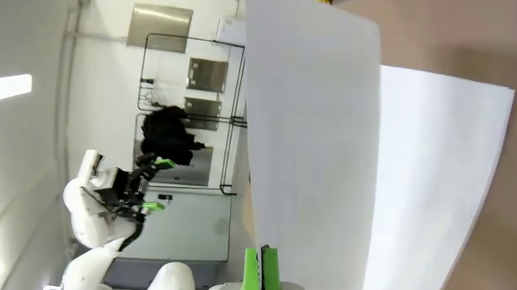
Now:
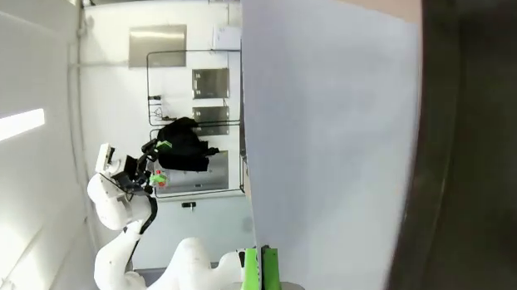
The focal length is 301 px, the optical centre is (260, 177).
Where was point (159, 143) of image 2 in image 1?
[157, 160]
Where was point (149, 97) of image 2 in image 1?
[141, 79]
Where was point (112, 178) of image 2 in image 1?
[96, 192]
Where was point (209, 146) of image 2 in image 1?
[195, 140]
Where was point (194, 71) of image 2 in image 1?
[192, 59]
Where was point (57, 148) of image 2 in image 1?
[39, 118]
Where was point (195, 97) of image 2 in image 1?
[189, 87]
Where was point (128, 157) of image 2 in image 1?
[118, 170]
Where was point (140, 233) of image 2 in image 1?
[119, 250]
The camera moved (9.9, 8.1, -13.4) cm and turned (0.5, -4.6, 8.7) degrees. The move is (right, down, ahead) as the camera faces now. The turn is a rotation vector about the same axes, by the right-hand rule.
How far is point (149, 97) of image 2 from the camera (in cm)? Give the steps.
Match in image 1: (141, 79)
Lens distortion: too large to triangulate
Depth ≈ 406.4 cm
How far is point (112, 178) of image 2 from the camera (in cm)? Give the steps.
Match in image 1: (96, 192)
Lens distortion: too large to triangulate
Depth ≈ 71.7 cm
